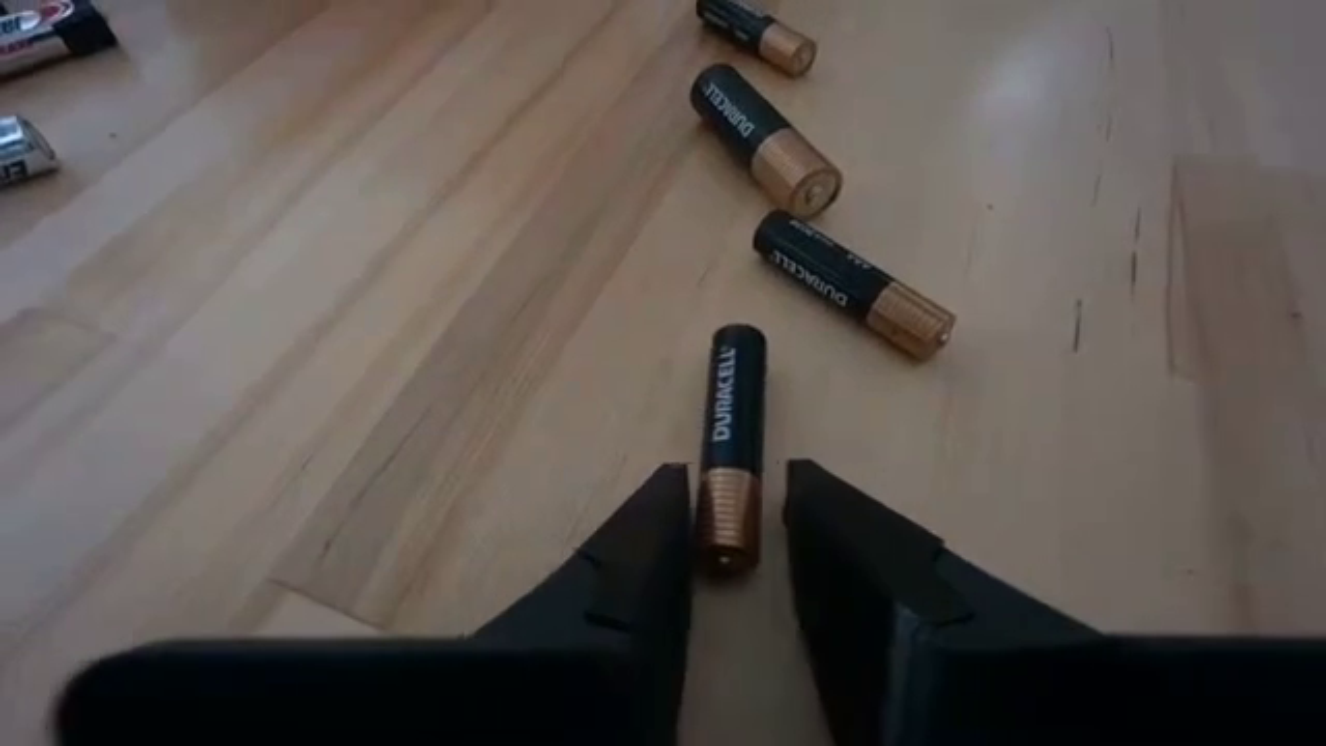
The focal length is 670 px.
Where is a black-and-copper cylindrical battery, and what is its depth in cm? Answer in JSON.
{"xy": [794, 173], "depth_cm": 14.5}
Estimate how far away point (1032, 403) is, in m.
0.12
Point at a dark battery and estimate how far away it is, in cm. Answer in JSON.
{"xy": [738, 355], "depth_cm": 11.8}
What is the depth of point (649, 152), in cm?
16.9
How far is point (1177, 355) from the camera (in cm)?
12.6
